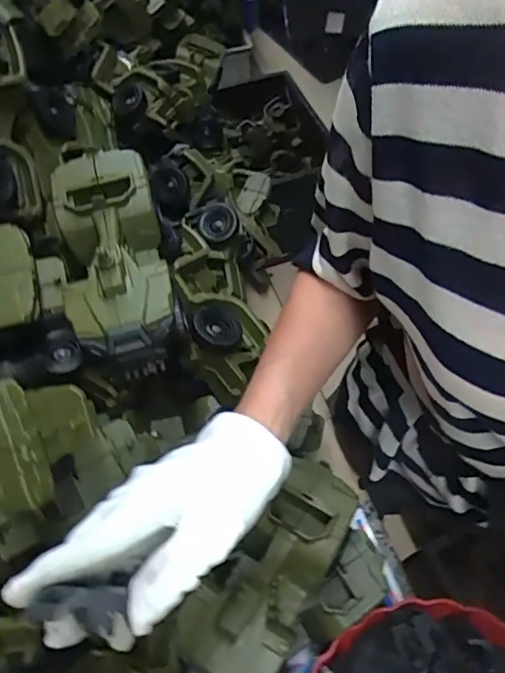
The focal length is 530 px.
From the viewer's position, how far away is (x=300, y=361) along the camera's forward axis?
0.371m

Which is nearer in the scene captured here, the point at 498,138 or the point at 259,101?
the point at 498,138

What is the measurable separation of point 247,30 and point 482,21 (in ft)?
6.622

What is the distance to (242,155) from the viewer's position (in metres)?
1.309

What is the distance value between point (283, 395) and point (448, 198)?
0.174 m

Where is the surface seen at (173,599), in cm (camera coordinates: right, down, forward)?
(-3.9, 13.1, 27.0)

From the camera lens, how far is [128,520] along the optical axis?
286 mm

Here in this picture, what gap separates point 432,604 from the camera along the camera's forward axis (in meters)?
0.464

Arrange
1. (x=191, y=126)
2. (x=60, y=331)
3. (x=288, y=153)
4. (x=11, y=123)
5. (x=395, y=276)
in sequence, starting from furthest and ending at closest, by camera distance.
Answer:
(x=288, y=153), (x=191, y=126), (x=11, y=123), (x=60, y=331), (x=395, y=276)

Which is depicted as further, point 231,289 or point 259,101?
point 259,101

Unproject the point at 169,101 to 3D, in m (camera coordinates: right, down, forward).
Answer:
(-0.100, -0.284, 0.629)

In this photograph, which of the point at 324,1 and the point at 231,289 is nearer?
the point at 231,289

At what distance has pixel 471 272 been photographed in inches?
8.91

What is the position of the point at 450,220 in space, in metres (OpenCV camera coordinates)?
(0.086, -0.050, 0.225)

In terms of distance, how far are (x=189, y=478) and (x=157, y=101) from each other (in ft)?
1.622

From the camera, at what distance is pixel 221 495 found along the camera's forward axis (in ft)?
0.988

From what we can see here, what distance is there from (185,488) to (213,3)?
6.378ft

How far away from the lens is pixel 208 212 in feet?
1.825

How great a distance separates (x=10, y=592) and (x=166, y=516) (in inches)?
3.17

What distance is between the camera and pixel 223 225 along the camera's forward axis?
55.2 centimetres

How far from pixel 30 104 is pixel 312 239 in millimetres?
1004

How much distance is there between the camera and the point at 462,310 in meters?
0.240

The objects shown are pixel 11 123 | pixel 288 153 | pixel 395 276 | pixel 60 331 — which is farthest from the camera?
pixel 288 153
